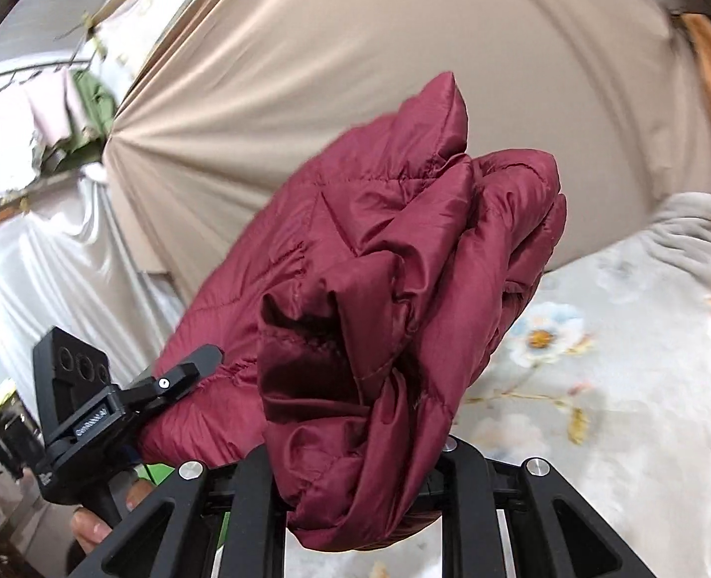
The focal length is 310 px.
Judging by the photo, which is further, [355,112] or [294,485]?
[355,112]

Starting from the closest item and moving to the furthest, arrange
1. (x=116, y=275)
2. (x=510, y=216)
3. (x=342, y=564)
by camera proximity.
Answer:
(x=510, y=216)
(x=342, y=564)
(x=116, y=275)

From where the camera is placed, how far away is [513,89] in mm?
453

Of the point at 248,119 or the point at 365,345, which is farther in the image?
the point at 248,119

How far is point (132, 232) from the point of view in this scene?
0.86 m

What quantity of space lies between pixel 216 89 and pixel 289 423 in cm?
80.7

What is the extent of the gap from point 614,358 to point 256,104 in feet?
2.85

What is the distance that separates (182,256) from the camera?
0.86 metres

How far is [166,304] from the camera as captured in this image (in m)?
0.94

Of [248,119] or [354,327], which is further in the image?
[248,119]

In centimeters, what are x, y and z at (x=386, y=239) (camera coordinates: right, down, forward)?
(0.9, -1.4, 8.6)

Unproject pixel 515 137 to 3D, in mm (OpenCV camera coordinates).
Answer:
(323, -313, 506)

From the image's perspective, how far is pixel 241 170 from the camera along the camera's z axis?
0.66 metres

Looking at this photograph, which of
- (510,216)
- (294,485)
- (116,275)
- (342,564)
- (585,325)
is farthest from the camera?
(116,275)

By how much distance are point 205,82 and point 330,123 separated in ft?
1.23

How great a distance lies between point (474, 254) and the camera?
8.5 cm

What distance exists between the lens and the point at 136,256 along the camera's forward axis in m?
0.90

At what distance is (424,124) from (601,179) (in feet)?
2.13

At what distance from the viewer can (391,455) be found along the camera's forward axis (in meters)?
0.07

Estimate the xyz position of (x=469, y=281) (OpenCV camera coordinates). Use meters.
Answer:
(0.032, -0.002, 0.082)

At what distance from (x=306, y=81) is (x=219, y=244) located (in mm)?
506

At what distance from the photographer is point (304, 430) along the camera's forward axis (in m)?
0.07
